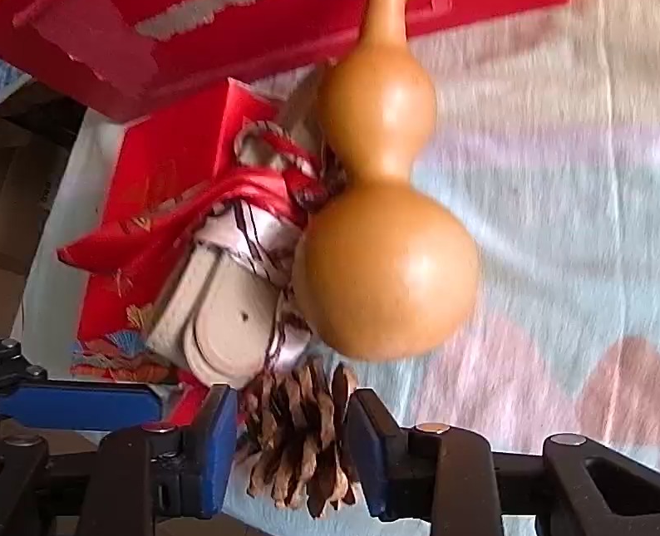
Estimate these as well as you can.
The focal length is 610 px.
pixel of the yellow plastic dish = not in view
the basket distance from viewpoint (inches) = no basket in view
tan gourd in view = yes
